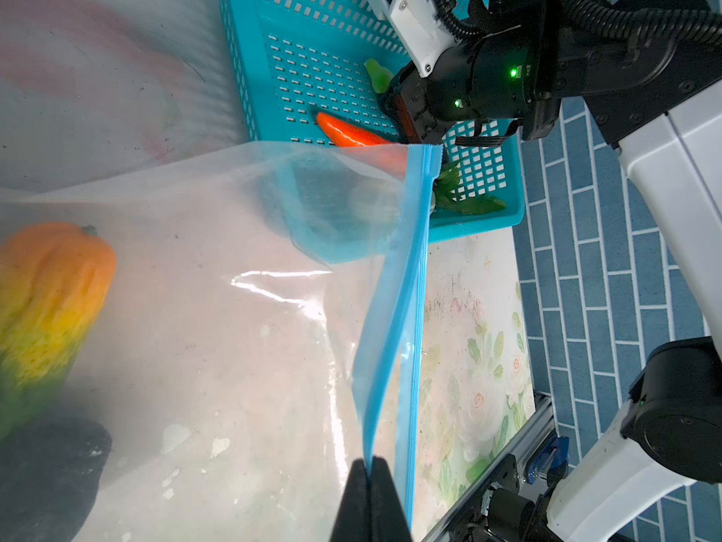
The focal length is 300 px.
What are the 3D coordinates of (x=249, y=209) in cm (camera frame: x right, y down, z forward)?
(-10.1, -5.0, 28.1)

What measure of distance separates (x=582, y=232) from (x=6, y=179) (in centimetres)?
77.5

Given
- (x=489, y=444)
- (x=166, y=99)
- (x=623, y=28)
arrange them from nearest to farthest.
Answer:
(x=623, y=28)
(x=166, y=99)
(x=489, y=444)

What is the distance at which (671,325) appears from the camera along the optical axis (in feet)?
1.69

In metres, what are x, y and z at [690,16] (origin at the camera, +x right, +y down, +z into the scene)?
(0.161, -0.116, 0.156)

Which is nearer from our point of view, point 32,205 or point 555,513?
point 32,205

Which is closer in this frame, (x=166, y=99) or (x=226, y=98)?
(x=166, y=99)

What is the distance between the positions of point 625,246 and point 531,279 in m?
0.17

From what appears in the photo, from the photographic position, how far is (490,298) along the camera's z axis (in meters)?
0.55

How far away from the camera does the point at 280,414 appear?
10.92 inches

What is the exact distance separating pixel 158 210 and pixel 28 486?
0.591 ft

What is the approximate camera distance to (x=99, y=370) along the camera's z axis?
20.4 centimetres

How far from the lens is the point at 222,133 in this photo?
0.904ft

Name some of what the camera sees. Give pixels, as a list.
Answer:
- clear zip-top bag (226, 329)

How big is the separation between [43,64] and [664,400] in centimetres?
49.7

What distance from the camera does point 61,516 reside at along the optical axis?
0.599 ft

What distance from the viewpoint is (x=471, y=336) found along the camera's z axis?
0.49 metres

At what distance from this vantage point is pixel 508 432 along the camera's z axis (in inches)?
21.38
